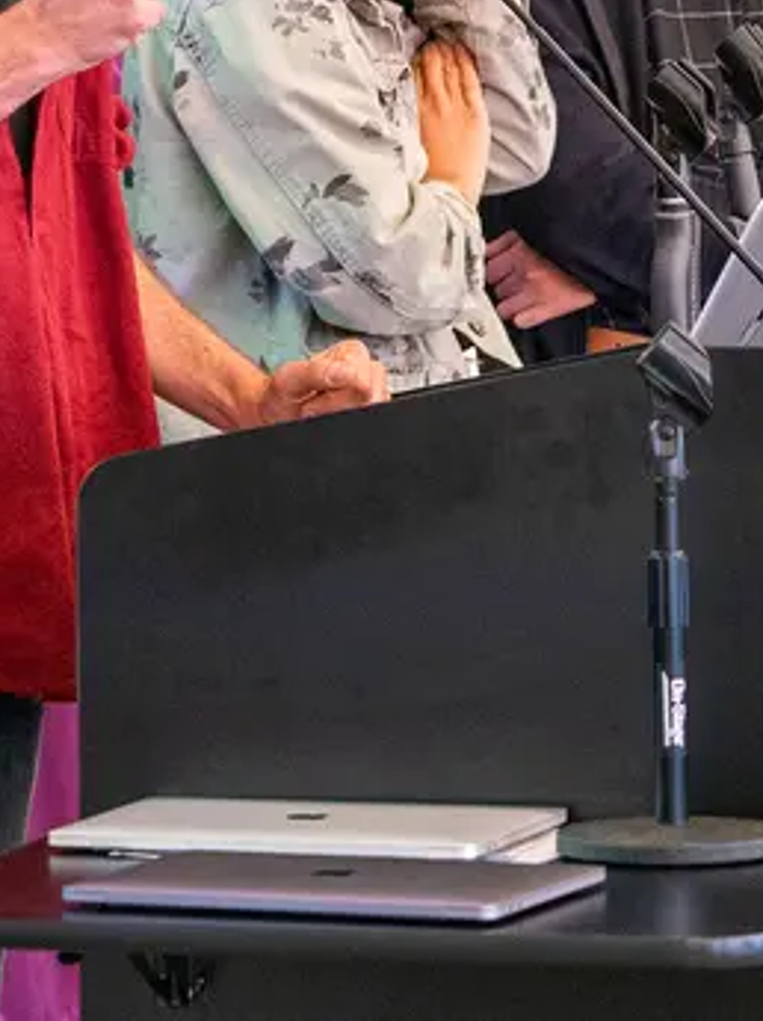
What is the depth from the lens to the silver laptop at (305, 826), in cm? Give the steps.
Edges: (62, 826), (557, 832)
Real size across the line of sight ≈ 32.5 cm
Size in pixels = √((557 - 62)² + (832 - 826)²) = 495 px
Focal length ≈ 5730 px
Distance = focal length · real size / size in pixels = 5730 · 32.5 / 495 = 376.2 cm
